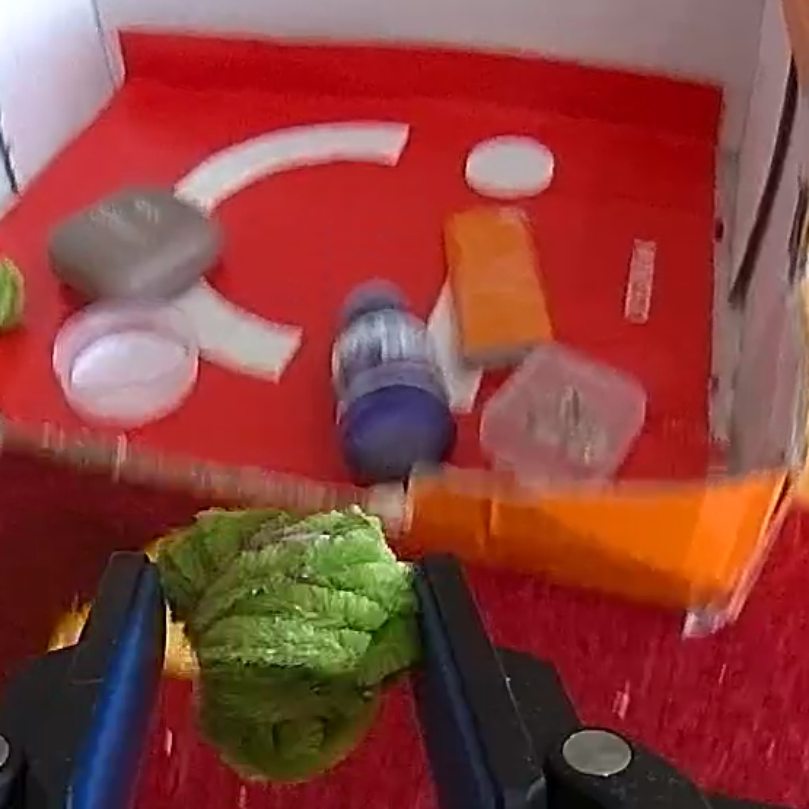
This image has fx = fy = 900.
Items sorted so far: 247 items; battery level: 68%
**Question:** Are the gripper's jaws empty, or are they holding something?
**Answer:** They are holding something, a leafy-looking green object.

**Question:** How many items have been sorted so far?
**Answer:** 247 items

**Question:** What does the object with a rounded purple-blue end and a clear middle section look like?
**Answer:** It looks like a small bottle lying on the red surface.

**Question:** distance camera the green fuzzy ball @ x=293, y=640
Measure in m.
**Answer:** About 0.10 m

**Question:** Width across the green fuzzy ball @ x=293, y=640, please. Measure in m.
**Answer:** About 0.03 m

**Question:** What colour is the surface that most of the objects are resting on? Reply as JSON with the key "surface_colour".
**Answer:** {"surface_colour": "red"}

